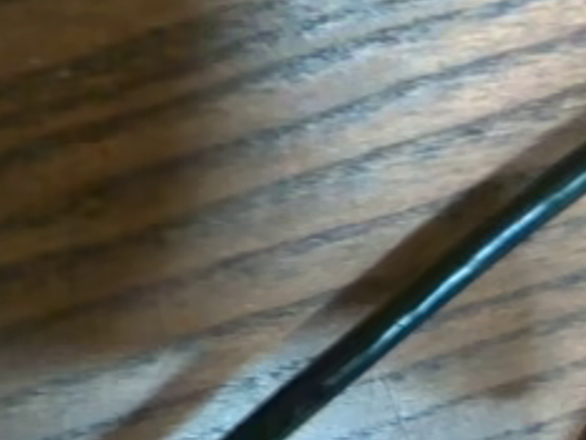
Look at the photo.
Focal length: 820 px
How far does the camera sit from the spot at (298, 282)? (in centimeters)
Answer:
9.9
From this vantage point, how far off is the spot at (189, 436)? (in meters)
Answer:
0.103
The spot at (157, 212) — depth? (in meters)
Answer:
0.093
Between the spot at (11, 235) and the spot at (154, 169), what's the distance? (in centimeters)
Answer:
1.8
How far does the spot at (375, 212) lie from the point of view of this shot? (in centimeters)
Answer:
9.8
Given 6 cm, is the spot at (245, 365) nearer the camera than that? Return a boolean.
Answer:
False
